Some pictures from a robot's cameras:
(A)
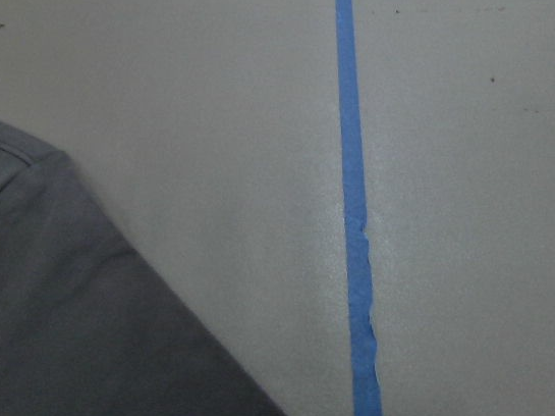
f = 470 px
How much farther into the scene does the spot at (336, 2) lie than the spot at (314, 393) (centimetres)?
about 12.1 centimetres

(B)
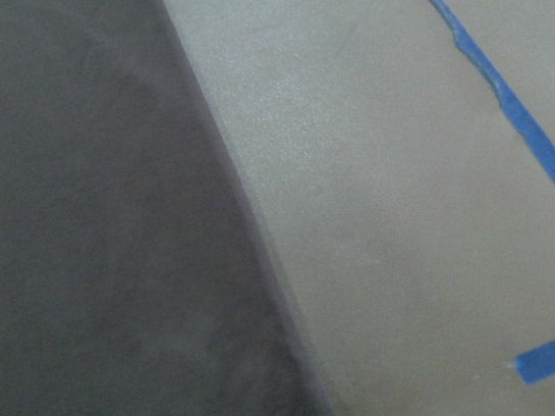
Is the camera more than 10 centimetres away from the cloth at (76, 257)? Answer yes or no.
yes

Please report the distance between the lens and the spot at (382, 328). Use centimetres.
about 18.0 centimetres

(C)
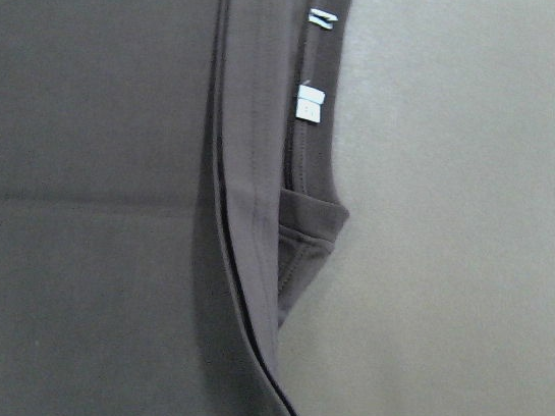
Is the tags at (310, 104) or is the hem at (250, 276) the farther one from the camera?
the tags

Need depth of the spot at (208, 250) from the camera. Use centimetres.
about 20.7 centimetres

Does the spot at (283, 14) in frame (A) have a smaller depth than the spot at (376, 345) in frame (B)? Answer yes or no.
no

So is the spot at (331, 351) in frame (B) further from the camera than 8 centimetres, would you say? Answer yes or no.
yes

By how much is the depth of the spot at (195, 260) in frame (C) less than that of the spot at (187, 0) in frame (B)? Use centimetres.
5.8 centimetres

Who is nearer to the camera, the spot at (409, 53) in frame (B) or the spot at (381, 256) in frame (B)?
the spot at (381, 256) in frame (B)

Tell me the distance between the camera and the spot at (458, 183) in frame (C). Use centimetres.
about 24.8 centimetres

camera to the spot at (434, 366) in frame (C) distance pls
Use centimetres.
about 21.5 centimetres

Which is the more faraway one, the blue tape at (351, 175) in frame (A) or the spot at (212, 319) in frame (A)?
the blue tape at (351, 175) in frame (A)

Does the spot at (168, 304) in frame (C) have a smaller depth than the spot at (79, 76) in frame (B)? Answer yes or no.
yes

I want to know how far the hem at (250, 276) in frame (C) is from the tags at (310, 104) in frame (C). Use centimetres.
about 9.5 centimetres

